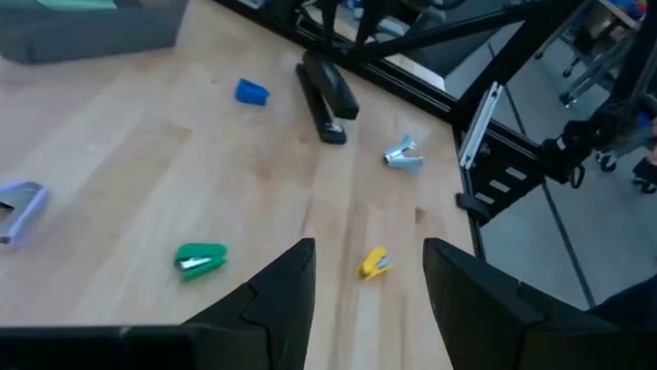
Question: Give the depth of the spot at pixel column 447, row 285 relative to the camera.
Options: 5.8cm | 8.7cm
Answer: 8.7cm

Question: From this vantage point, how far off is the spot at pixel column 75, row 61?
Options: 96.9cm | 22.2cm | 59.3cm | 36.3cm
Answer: 36.3cm

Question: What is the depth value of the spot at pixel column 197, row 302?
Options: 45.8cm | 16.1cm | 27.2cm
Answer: 27.2cm

